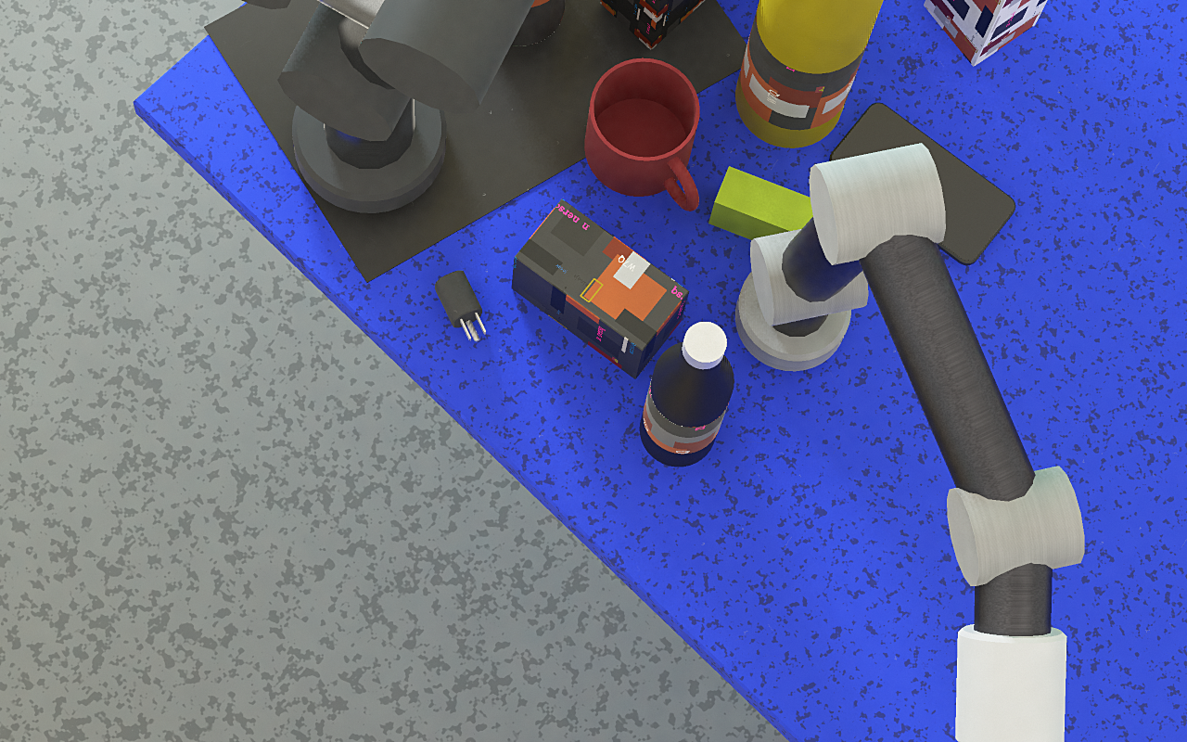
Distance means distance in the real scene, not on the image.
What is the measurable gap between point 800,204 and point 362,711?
850 millimetres

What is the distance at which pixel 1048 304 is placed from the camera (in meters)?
2.26

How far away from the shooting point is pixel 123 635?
2822mm

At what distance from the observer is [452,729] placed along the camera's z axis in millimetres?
2813

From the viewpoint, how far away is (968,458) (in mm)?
1866

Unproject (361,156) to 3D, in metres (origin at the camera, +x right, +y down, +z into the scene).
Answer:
(-0.180, -0.166, 2.198)

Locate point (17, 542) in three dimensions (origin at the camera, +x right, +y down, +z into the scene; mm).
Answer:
(-576, 171, 2843)

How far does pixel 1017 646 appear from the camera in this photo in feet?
6.11

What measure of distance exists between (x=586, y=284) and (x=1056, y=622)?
17.56 inches

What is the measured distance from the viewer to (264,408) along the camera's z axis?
2.90 meters

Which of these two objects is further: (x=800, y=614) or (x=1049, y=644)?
(x=800, y=614)

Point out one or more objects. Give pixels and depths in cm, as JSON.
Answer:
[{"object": "bottle", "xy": [687, 397], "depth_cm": 205.4}, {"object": "mug", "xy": [644, 131], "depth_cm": 227.9}]

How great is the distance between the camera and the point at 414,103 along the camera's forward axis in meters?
2.24

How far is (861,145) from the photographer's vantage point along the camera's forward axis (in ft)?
7.49

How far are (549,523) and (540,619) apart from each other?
99 mm

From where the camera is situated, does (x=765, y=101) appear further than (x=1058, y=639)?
Yes

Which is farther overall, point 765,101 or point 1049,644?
point 765,101

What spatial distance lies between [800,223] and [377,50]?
0.43 m
